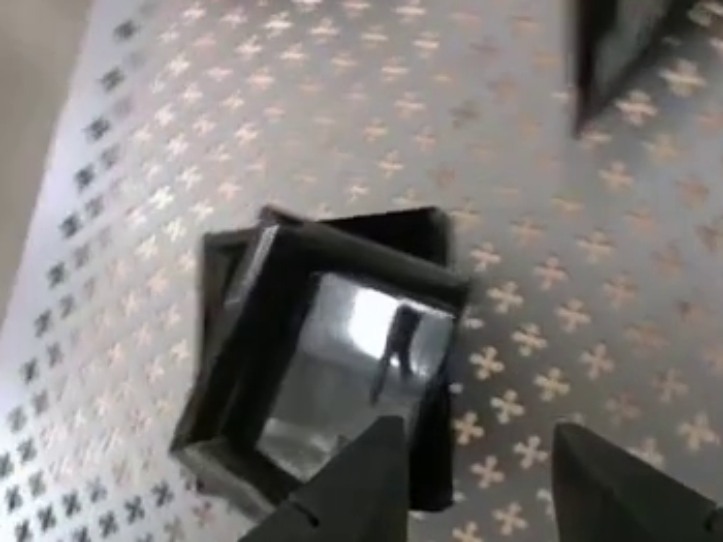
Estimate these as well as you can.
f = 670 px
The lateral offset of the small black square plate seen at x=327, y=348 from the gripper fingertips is 3.2 cm left.
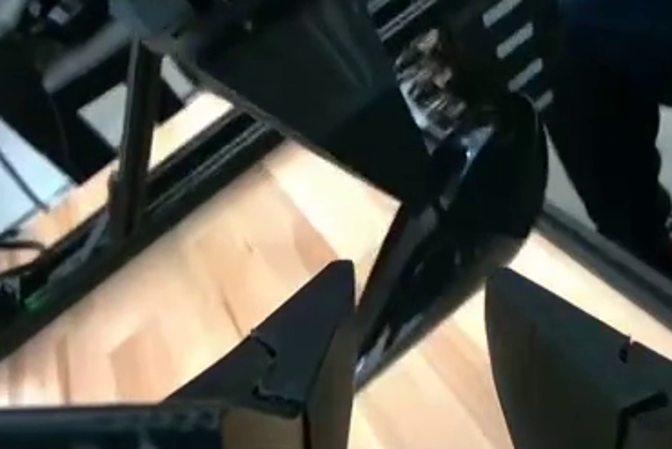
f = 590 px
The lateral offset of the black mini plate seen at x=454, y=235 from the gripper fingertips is 1.2 cm right.
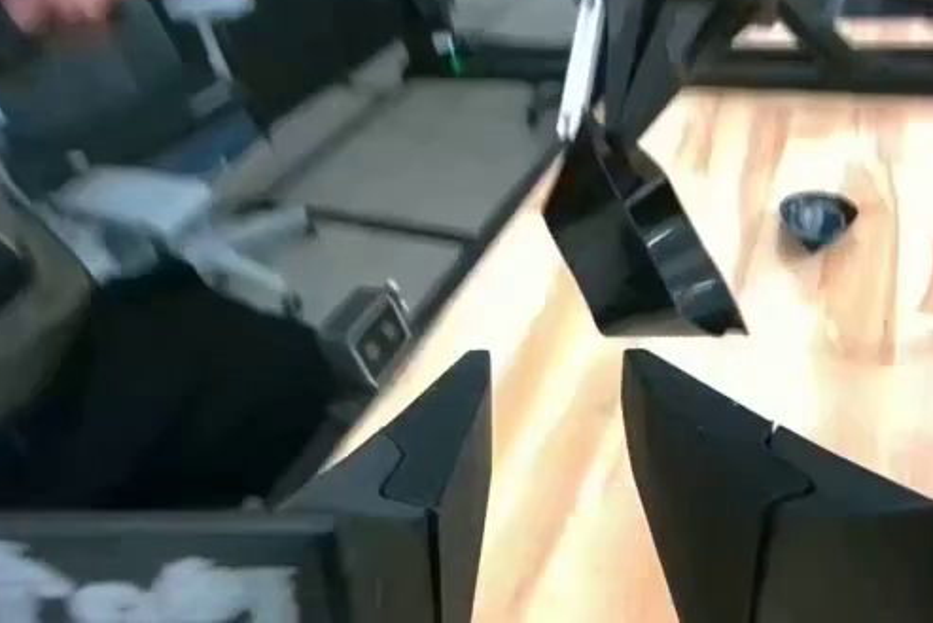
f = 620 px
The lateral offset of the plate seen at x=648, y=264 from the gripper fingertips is 3.4 cm right.
